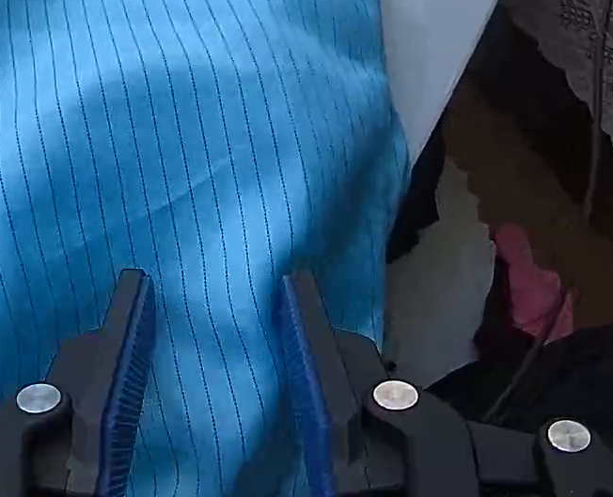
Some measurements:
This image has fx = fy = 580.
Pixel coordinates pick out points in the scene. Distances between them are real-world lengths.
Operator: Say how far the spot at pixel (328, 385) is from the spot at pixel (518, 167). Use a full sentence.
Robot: The vector from the spot at pixel (328, 385) to the spot at pixel (518, 167) has a length of 85.1 centimetres.
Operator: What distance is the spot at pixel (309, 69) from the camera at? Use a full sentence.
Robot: The distance between the lens and the spot at pixel (309, 69) is 14.5 centimetres.
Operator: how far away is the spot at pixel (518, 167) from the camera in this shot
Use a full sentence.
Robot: The estimated depth of the spot at pixel (518, 167) from the camera is 86.2 centimetres.
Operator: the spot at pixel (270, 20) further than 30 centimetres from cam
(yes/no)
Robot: No
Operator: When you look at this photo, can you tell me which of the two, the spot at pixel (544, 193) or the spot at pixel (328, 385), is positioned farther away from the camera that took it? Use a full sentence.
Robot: Comparing the spot at pixel (544, 193) with the spot at pixel (328, 385), the object at greater depth is the spot at pixel (544, 193).
